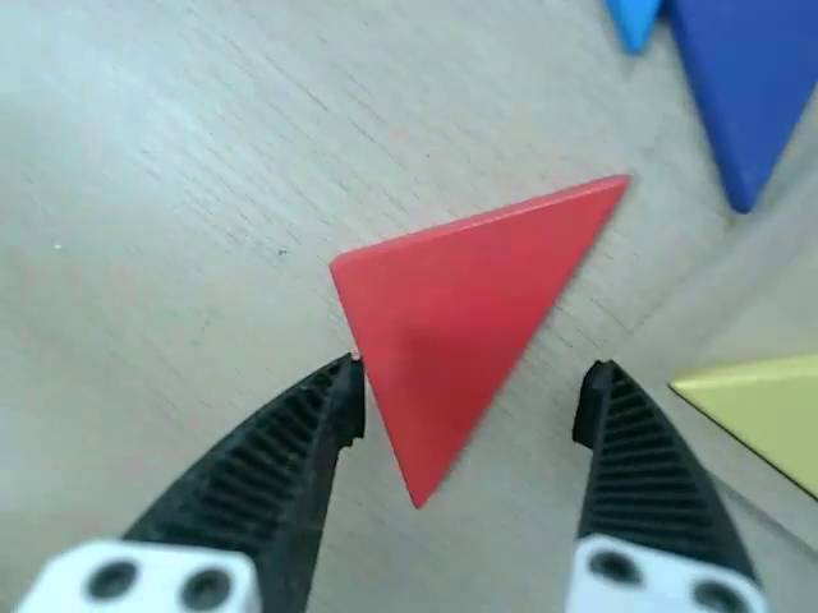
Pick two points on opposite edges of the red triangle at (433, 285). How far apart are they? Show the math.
Physical size ≈ 4.4 cm
Edge pixels: (372, 247), (525, 343)
Size in pixels = √((525 − 372)² + (343 − 247)²) = 181 px
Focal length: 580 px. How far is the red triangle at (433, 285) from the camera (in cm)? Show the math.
Depth = focal length × physical size / size in pixels = 580 × 4.4 / 181 = 14.1 cm
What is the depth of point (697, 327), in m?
0.131
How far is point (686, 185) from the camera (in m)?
0.129
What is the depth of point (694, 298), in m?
0.129
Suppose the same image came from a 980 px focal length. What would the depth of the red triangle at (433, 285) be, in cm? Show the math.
Depth = focal length × physical size / size in pixels = 980 × 4.4 / 181 = 23.8 cm
